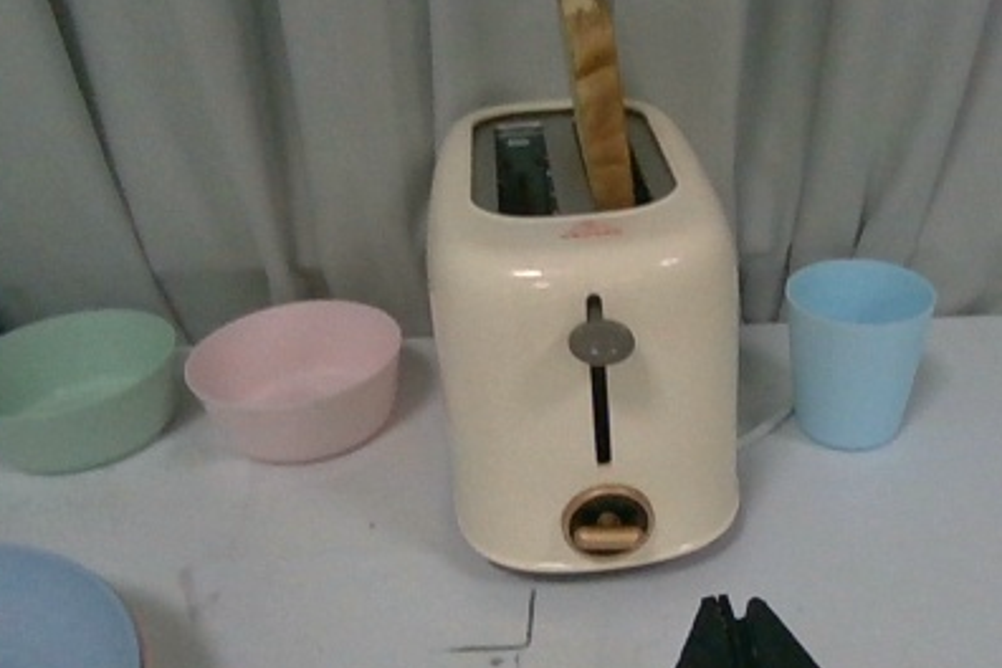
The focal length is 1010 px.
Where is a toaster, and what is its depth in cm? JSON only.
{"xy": [585, 317], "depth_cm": 38.5}
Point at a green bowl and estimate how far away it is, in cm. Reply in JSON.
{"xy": [89, 406], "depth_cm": 52.3}
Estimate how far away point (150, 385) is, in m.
0.55
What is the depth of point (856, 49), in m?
0.54
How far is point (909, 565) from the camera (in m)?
0.47
